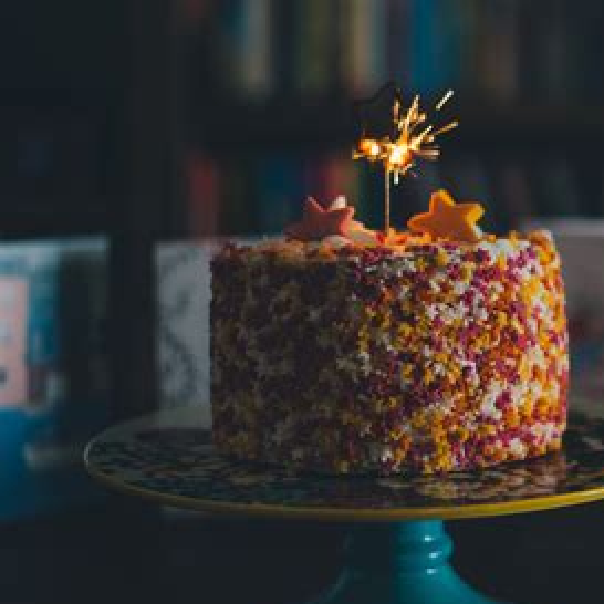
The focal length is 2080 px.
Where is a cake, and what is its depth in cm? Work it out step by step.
Position in the image: (388, 346)
Edges: (211, 346), (565, 341)
Apparent size = √((565 − 211)² + (346 − 341)²) = 354 px
Real size ≈ 16.4 cm
Depth = focal length × real size ÷ apparent size = 2080 × 16.4 ÷ 354 = 96.4 cm
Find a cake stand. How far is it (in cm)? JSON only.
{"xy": [390, 538], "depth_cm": 97.5}
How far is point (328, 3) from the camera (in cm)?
164.8
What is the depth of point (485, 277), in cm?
97.2
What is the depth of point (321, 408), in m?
0.956
